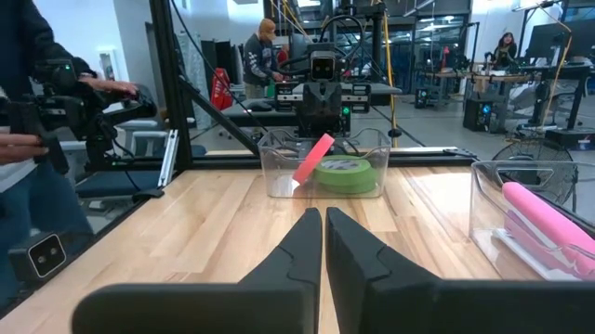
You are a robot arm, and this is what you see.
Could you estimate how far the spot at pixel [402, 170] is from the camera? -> Roughly 0.724 meters.
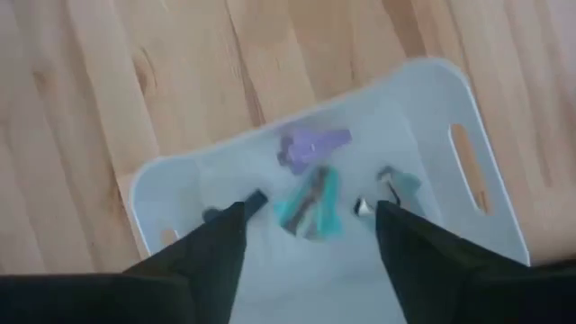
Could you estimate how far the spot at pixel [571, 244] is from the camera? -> Roughly 0.226 meters.
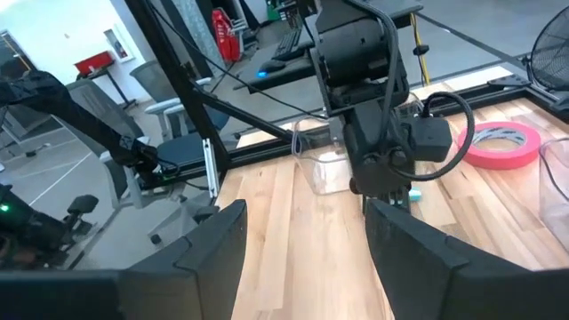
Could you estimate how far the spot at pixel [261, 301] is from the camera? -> Roughly 0.438 meters.
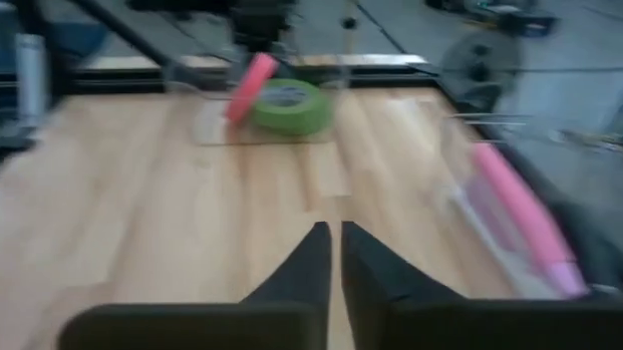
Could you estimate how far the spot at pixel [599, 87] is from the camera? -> Roughly 2.878 meters.
